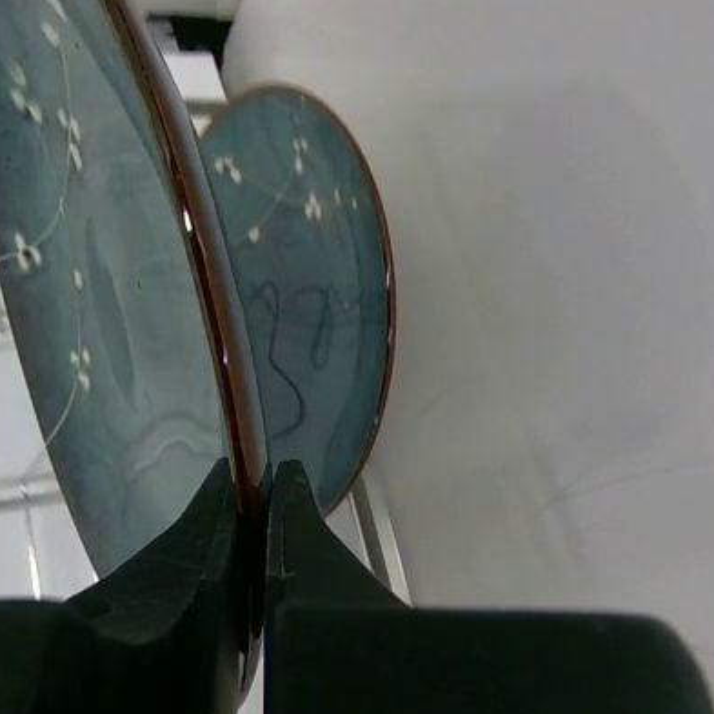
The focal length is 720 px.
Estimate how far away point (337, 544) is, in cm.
9.7
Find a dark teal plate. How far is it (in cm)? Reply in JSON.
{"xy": [298, 202], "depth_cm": 32.4}
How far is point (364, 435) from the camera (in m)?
0.28
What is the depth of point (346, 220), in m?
0.28
